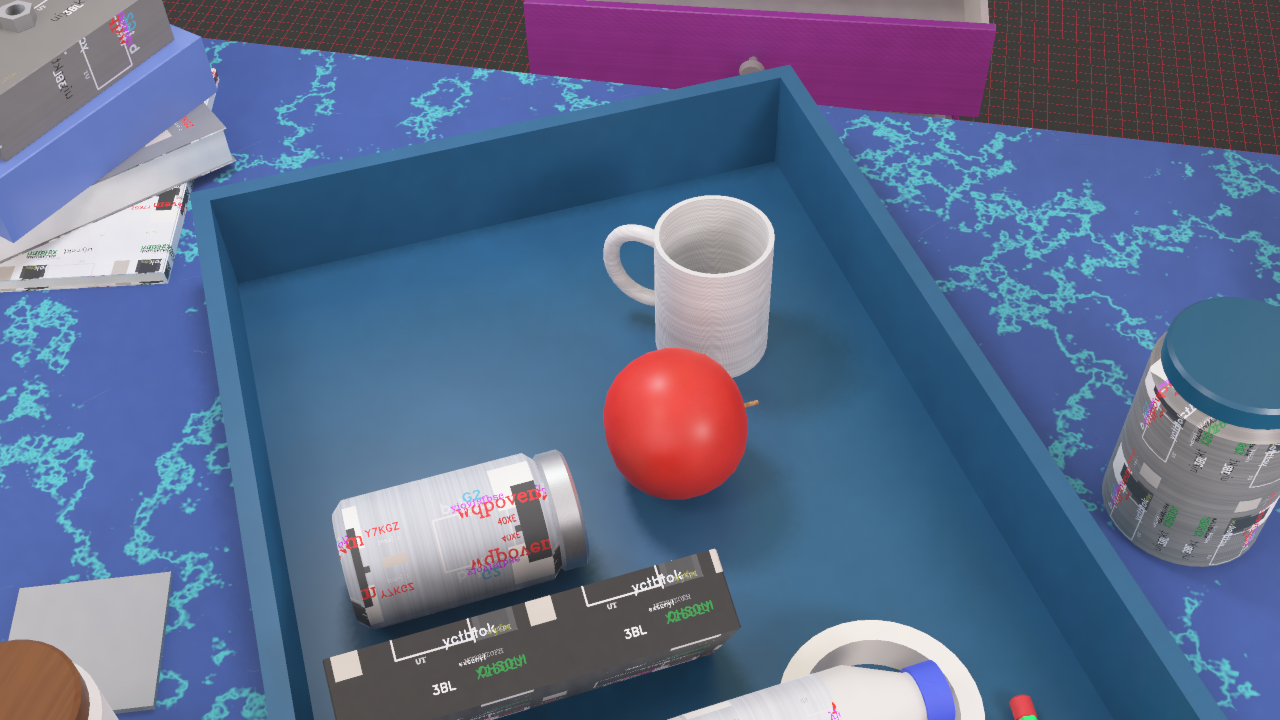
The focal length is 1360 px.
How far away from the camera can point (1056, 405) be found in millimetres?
814

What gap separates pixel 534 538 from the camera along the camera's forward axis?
2.254 feet

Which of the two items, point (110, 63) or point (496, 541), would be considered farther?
point (110, 63)

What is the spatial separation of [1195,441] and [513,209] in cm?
46.1

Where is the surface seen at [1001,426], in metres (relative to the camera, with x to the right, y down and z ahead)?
(0.190, 0.035, 0.716)

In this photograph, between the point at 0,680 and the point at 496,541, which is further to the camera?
the point at 496,541

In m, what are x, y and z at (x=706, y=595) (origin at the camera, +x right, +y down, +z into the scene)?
(0.031, 0.108, 0.628)

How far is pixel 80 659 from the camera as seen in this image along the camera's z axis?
707mm

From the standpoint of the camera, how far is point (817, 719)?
1.963ft

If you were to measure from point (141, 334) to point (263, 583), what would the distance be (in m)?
0.284

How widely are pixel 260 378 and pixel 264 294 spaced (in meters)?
0.074

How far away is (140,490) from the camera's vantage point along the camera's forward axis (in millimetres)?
785

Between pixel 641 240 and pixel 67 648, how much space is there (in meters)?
0.385

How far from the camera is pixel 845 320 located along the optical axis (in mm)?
860

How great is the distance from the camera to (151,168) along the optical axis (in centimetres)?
92.8

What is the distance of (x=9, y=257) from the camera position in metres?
0.901

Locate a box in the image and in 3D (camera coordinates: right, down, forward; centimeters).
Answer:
(541,647), at (-4.4, 12.9, 61.2)

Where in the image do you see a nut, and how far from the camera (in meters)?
(18, 16), 0.861 meters

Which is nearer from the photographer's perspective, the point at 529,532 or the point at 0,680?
the point at 0,680
